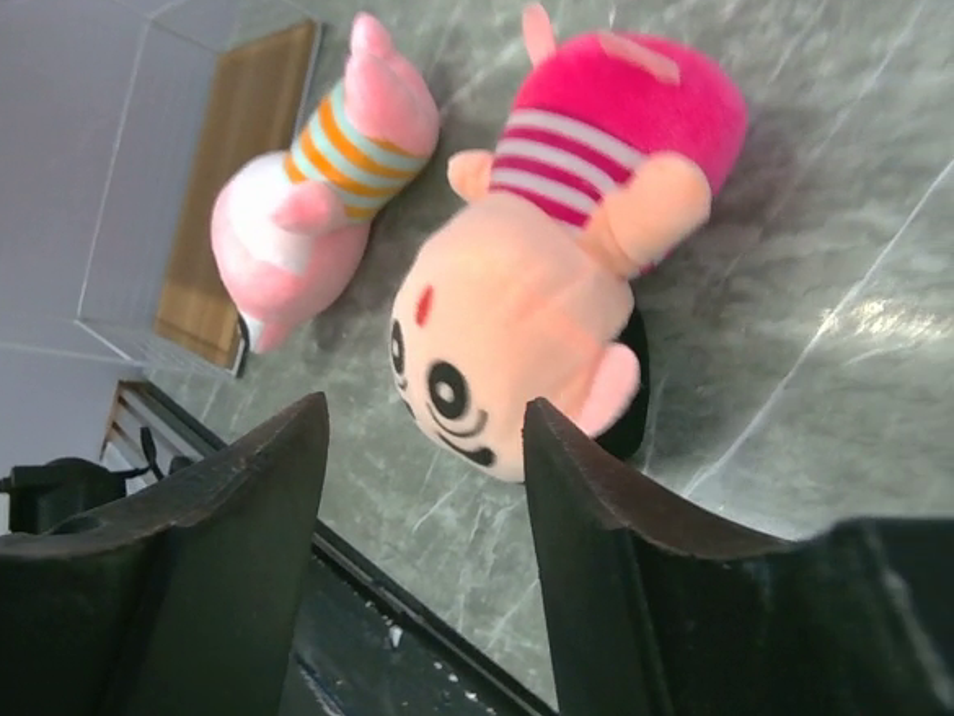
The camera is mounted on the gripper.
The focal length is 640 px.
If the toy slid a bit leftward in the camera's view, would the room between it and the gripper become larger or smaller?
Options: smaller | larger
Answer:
smaller
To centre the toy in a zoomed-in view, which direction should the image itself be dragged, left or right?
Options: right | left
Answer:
left
